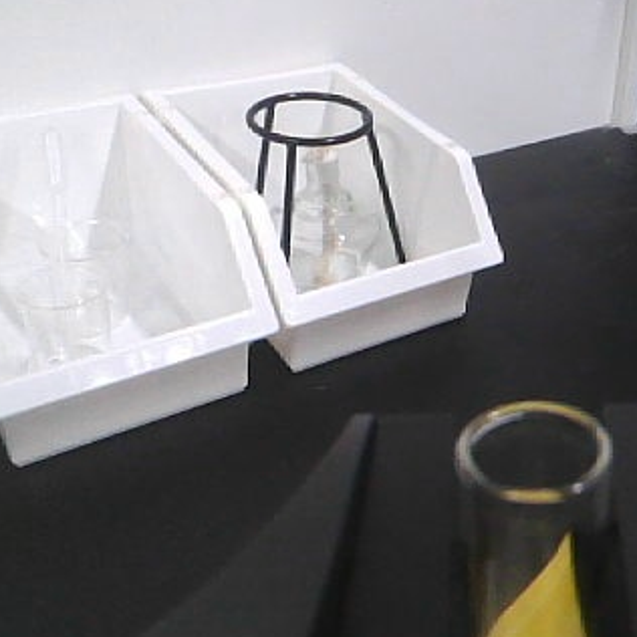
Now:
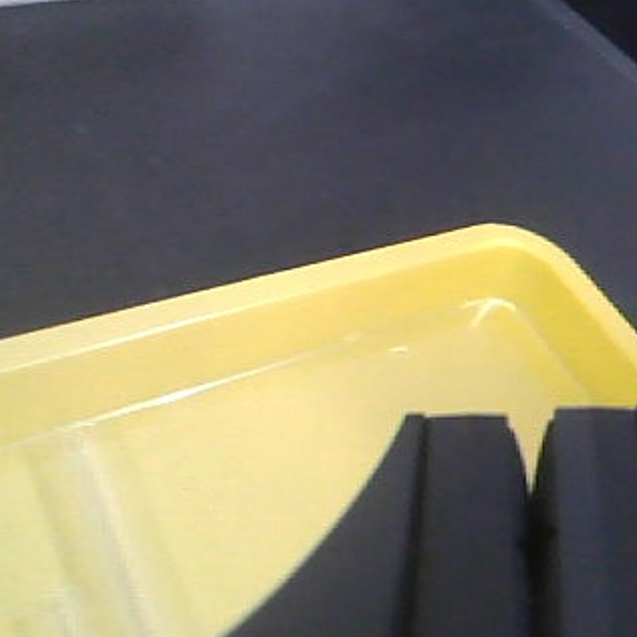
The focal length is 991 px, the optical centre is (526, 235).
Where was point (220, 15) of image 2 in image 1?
[479, 338]
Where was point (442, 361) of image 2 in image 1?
out of view
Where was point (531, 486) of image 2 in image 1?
on the gripper
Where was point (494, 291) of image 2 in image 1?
out of view
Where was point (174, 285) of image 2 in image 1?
hidden
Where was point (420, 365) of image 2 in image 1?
out of view
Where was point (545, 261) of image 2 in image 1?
out of view
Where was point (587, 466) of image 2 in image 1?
on the gripper
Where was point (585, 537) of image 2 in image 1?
on the gripper
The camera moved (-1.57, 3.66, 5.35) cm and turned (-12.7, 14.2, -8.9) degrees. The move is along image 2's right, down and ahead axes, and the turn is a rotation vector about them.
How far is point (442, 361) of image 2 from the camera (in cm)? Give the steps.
Same point in image 1: out of view, so can't triangulate
Depth by eye ≈ 45.1 cm
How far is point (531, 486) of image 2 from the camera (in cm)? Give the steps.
Same point in image 1: it moves with the camera, so can't triangulate
Depth by eye ≈ 10.7 cm
